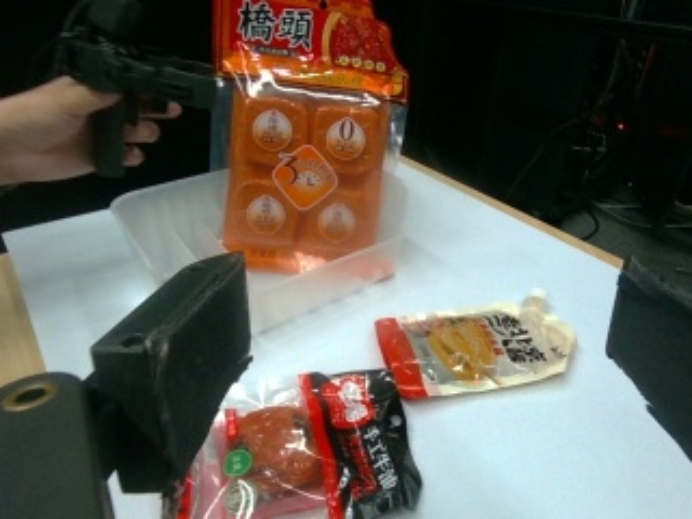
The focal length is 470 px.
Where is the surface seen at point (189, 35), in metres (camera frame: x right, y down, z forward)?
(-0.360, -0.519, 1.112)

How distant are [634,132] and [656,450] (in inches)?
76.76

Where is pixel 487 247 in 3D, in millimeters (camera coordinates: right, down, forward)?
(159, -13, 517)

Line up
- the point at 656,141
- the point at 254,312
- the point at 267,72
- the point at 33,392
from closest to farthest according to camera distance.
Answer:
the point at 33,392 → the point at 254,312 → the point at 267,72 → the point at 656,141

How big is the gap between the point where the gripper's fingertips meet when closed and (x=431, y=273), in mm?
371

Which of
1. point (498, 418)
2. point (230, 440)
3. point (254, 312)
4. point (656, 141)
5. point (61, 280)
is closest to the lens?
point (230, 440)

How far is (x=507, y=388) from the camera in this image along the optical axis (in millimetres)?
348

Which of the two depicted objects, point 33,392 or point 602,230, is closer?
point 33,392

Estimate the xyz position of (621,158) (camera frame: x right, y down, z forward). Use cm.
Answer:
(117.4, -42.9, 190.7)

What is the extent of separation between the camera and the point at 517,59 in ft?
4.919

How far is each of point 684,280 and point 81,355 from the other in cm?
41.6

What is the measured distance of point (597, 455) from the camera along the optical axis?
0.985 ft

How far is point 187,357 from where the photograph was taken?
74 mm

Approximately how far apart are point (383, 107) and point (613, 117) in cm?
174.5

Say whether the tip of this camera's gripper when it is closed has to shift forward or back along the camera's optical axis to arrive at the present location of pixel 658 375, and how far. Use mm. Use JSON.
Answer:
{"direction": "back", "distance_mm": 32}

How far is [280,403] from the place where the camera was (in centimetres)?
33.5

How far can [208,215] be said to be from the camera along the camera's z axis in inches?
18.41

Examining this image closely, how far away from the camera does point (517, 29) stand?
1.418m

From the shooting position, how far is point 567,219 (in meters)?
1.832

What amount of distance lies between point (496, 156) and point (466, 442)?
5.093 feet

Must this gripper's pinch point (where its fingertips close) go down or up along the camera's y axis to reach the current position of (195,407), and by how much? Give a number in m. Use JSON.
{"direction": "down", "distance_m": 0.018}

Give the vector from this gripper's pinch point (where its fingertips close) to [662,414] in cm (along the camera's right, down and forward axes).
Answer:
(3.9, 2.1, -3.2)

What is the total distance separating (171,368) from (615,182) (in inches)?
88.86

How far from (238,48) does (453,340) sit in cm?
32.1

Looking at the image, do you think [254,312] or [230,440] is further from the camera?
[254,312]

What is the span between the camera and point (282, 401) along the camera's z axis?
0.342m

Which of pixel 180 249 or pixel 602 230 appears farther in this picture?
pixel 602 230
